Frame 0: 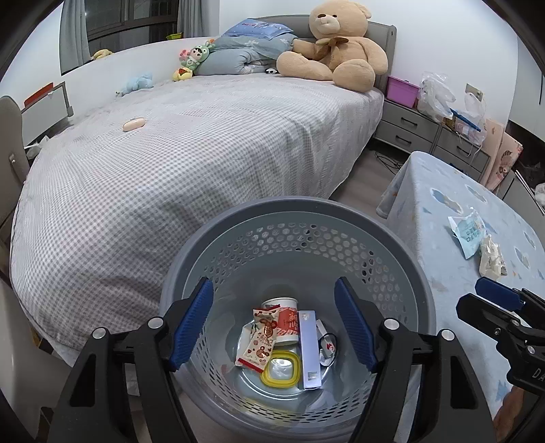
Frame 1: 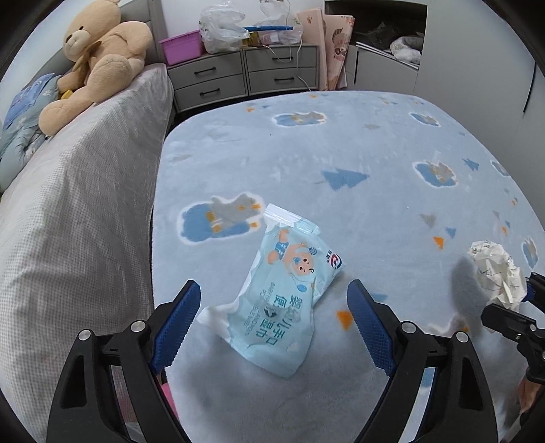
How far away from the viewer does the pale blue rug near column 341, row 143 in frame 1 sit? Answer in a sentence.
I'd estimate 0.256 m.
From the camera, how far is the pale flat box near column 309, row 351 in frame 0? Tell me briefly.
Close to 0.320 m.
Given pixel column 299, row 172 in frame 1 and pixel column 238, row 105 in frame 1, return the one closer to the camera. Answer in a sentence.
Pixel column 299, row 172 in frame 1 sits closer.
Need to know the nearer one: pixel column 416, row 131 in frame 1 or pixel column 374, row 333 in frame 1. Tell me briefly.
Should be pixel column 374, row 333 in frame 1.
